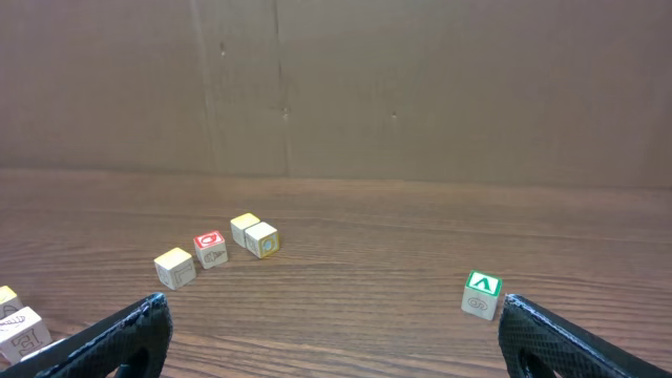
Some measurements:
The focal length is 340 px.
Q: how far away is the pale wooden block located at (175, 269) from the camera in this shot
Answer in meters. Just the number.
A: 0.367
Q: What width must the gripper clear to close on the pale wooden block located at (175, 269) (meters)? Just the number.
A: 0.041
